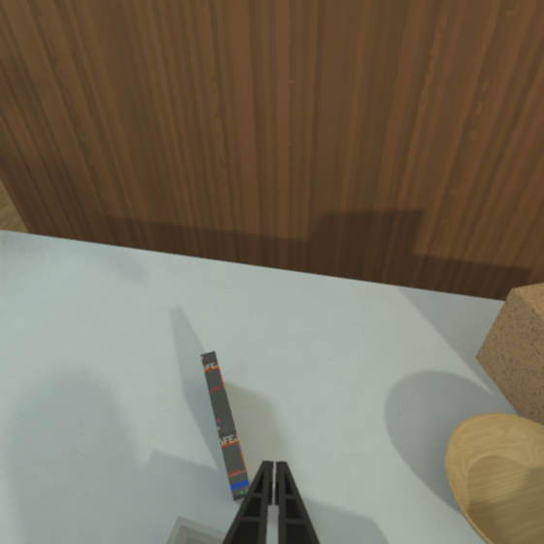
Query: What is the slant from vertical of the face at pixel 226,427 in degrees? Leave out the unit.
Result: 90
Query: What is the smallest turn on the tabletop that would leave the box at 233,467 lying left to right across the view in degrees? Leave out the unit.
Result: 72
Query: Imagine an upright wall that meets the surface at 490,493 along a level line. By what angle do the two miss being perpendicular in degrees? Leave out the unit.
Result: 0
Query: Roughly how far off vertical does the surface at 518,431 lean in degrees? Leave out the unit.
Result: 35
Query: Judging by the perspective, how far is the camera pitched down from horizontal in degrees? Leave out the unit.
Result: 41
